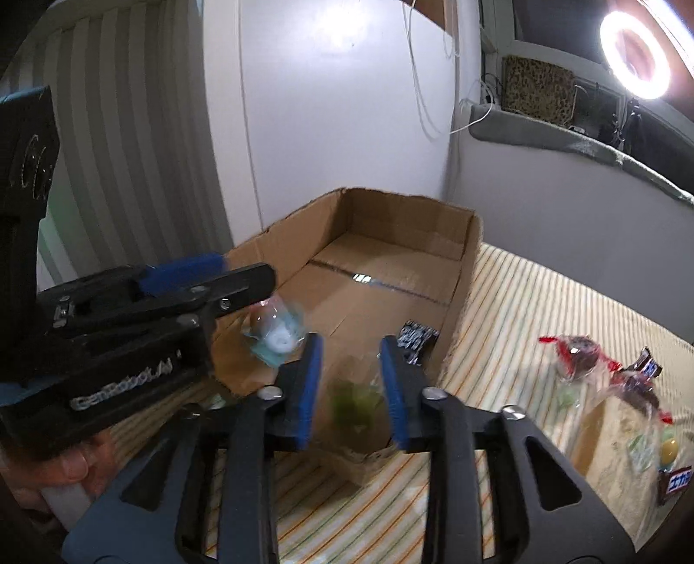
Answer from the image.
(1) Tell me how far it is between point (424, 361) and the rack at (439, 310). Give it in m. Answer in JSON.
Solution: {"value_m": null}
(2) What distance separates point (500, 278) from the camera? Give it in m. Answer in JSON.
Solution: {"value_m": 0.249}
(3) Find the depth of point (537, 389). Give it in m. Answer in JSON.
Solution: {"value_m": 0.143}
